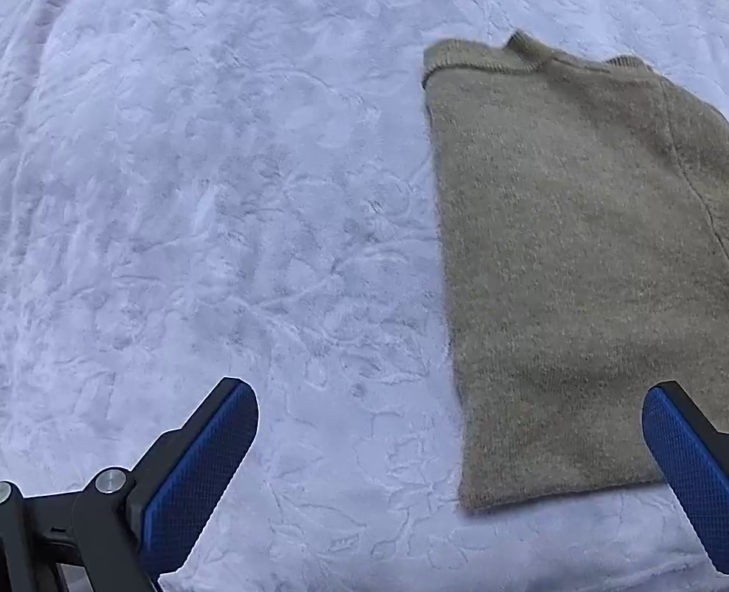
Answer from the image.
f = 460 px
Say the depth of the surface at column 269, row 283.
approximately 28.4 cm
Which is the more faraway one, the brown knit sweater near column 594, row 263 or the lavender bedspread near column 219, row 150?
the lavender bedspread
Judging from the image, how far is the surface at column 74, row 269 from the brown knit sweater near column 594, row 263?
approximately 36.3 cm
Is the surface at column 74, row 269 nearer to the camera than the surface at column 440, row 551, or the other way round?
the surface at column 440, row 551
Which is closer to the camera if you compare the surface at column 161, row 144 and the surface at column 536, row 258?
the surface at column 536, row 258
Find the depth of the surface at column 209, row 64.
approximately 33.1 cm
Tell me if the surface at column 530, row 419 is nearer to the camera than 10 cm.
no
